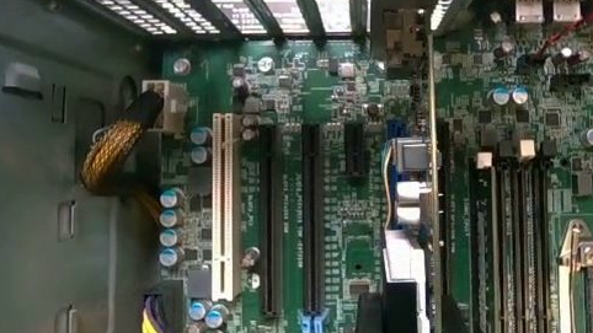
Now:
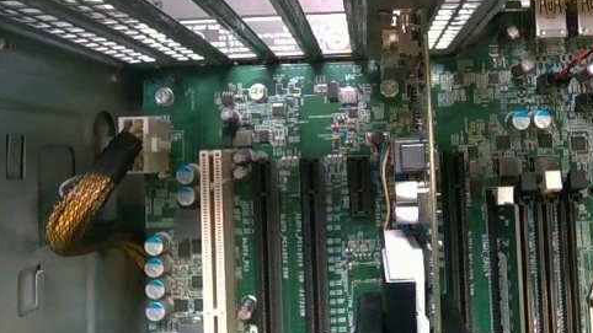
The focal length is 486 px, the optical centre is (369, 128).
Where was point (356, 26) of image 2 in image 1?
[356, 4]
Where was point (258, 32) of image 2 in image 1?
[270, 9]
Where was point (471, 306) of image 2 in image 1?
[452, 262]
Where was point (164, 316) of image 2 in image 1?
[175, 262]
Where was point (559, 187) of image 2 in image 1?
[532, 154]
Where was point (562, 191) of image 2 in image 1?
[536, 158]
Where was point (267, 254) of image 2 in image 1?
[270, 210]
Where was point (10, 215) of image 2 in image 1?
[53, 153]
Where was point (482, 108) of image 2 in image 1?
[467, 86]
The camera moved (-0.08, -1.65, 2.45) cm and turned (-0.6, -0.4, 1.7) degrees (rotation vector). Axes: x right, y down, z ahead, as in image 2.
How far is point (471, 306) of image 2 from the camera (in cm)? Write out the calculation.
In image 1: (452, 262)
Lens distortion: small
Without the rotation = (452, 262) rotated by (0.6, 0.4, -1.7) degrees = (459, 254)
Shift in y = 254 - 306 = -52 px
Pixels from centre = 254 - 128 = 126 px
Depth = (focal length * move down - pixels from centre * move ahead) / shift = (486 * (-1.65) - 126 * 2.45) / (-52) = (-801.9 - 308.7) / (-52) = -1110.6 / (-52) = 21.4 cm
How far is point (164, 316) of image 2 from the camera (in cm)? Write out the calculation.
In image 1: (175, 262)
Lens distortion: small
Without the rotation = (175, 262) rotated by (0.6, 0.4, -1.7) degrees = (183, 262)
Shift in y = 262 - 316 = -54 px
Pixels from centre = 262 - 128 = 134 px
Depth = (focal length * move down - pixels from centre * move ahead) / shift = (486 * (-1.65) - 134 * 2.45) / (-54) = (-801.9 - 328.3) / (-54) = -1130.2 / (-54) = 20.9 cm
